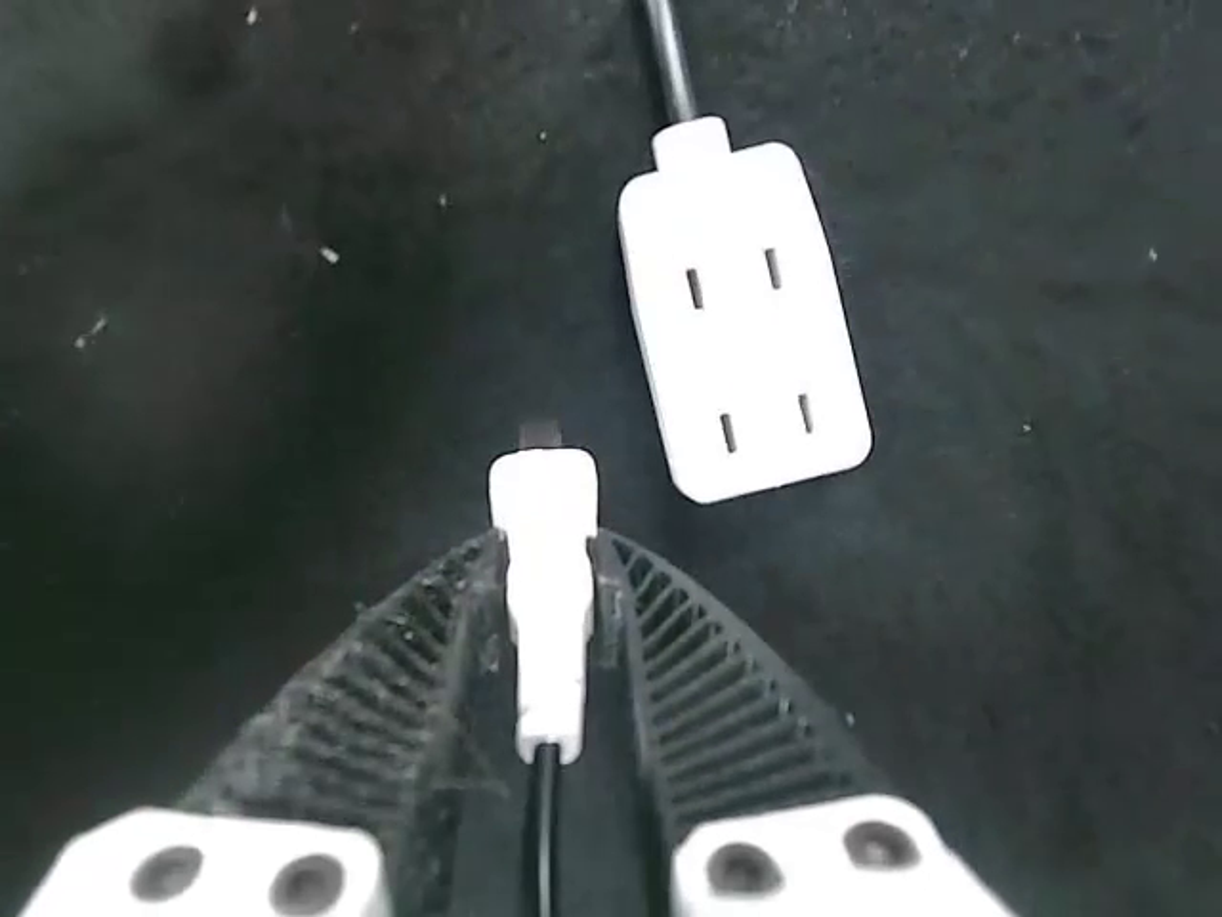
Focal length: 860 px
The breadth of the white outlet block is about 3.0 centimeters.
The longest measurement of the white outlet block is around 5.8 centimeters.
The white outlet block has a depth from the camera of 13.0 centimeters.
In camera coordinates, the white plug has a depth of 12.2 centimeters.
